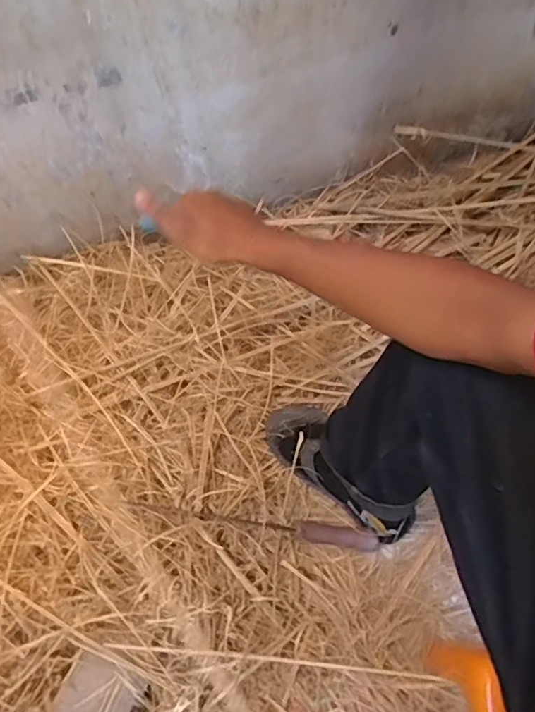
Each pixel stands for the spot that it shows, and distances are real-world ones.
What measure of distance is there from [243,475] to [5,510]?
0.361 m

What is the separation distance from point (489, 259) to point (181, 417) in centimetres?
65.3

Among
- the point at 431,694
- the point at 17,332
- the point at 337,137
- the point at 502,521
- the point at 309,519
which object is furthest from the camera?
the point at 337,137

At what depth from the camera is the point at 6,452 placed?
85.5 cm

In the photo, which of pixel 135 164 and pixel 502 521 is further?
pixel 135 164

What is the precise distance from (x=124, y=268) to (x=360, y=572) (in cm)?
69.3

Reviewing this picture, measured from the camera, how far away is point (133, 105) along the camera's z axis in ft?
3.135

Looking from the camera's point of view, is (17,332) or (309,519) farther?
(17,332)

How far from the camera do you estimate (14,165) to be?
963 mm

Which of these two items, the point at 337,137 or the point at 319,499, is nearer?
the point at 319,499

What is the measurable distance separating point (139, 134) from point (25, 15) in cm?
24.8

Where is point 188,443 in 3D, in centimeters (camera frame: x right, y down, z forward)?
(-12.7, 14.2, 89.1)

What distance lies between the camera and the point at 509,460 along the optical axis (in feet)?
1.642

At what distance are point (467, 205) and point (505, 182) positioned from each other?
11.5cm

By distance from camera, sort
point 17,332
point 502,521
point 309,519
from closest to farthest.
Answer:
point 502,521 → point 309,519 → point 17,332

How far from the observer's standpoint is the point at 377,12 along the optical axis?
0.963 meters

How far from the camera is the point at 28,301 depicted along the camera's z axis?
3.516 ft

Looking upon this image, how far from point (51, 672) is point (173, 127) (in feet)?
2.944

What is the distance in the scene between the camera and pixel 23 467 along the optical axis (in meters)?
0.828

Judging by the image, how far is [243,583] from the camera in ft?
2.592

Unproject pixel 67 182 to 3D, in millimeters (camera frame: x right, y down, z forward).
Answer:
(-365, -315, 1020)

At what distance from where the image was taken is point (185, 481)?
33.73 inches

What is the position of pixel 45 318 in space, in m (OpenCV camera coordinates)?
(-0.415, -0.069, 1.035)
